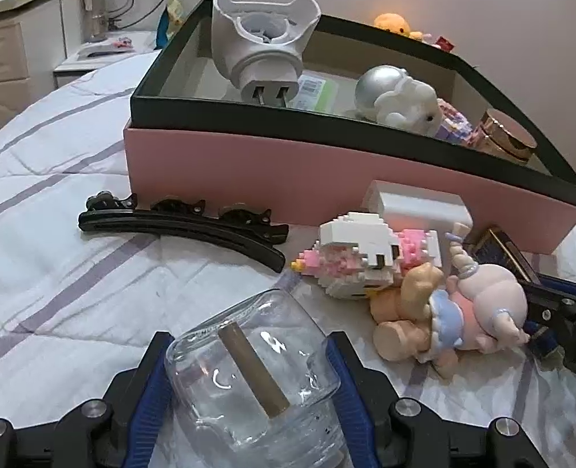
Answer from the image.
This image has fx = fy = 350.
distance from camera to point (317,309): 5.5 in.
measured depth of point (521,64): 49.3 in.
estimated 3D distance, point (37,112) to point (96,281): 6.7 in.
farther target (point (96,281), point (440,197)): Point (440,197).
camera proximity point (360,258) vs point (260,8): Point (360,258).
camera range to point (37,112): 7.9 in.
